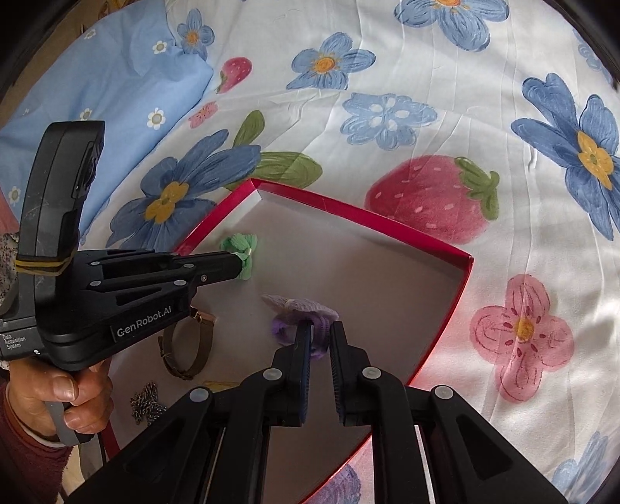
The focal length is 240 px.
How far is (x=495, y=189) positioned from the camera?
0.151 meters

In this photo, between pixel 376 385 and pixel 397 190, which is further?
pixel 397 190

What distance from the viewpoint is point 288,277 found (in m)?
0.174

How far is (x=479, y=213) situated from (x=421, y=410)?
0.152 m

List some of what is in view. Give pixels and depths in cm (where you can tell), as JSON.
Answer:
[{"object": "purple yarn hair tie", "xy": [297, 305]}, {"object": "bedsheet", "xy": [426, 96], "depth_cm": 22.1}, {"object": "brown strap", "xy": [189, 349], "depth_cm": 16.2}, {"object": "green hair tie", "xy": [240, 242]}, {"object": "dark chain", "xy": [147, 404]}, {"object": "blue pillow", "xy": [96, 85]}]

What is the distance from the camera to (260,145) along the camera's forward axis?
0.900 feet

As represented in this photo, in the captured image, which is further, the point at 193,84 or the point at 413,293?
the point at 193,84

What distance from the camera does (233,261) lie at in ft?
0.565

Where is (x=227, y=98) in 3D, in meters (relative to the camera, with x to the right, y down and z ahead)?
(-0.173, -0.332, 0.368)

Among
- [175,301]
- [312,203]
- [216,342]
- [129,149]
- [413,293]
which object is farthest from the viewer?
[129,149]

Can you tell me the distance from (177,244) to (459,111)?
35.7cm

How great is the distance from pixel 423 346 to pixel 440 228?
0.292 feet

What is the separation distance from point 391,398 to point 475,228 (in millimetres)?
142

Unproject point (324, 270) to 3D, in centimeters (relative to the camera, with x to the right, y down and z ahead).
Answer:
(0.7, 0.3, 16.8)

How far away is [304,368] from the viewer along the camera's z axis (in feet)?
0.271

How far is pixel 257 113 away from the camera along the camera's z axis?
0.307 m

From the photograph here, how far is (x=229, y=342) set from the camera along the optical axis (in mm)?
158

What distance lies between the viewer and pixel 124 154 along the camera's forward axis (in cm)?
35.5
